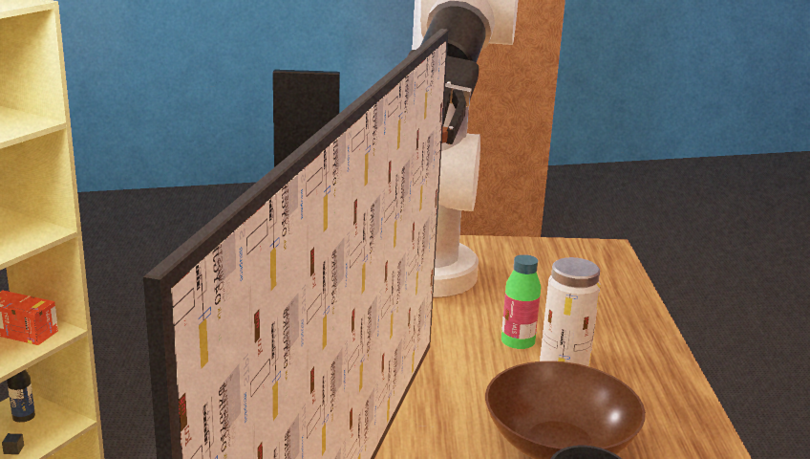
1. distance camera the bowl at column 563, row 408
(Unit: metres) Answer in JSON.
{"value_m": 1.11}
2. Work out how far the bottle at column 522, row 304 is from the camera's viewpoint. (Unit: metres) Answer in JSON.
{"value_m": 1.22}
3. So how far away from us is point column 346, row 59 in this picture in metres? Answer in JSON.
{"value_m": 4.23}
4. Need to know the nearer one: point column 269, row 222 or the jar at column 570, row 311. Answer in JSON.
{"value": "point column 269, row 222"}
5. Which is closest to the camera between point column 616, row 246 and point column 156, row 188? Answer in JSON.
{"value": "point column 616, row 246"}
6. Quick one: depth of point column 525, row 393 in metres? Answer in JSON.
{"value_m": 1.11}
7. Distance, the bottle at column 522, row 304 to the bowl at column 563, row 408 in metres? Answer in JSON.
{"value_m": 0.16}
